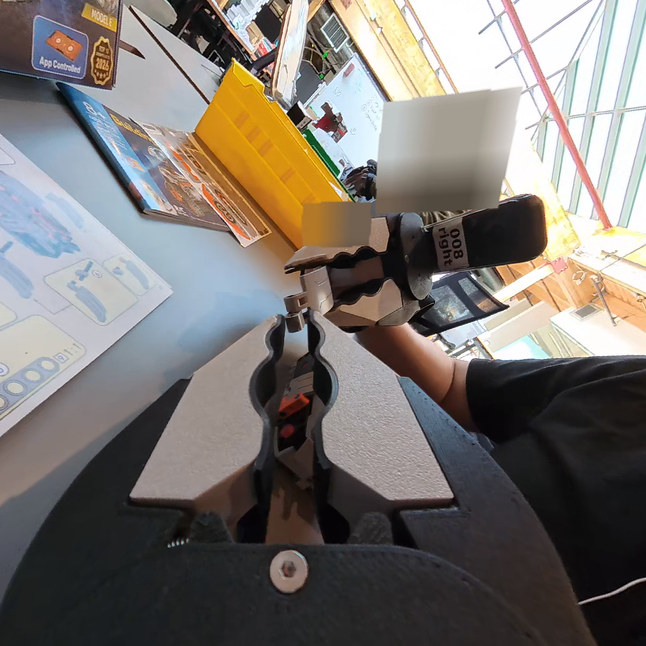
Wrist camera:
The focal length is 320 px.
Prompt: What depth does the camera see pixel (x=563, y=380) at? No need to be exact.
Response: 40 cm

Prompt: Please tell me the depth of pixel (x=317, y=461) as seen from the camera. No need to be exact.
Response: 7 cm

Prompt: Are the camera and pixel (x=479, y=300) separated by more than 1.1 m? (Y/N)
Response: Y

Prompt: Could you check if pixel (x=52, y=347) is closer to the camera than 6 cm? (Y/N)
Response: N

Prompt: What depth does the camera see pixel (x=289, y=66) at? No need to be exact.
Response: 122 cm

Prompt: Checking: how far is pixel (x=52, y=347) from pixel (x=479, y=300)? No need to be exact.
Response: 151 cm

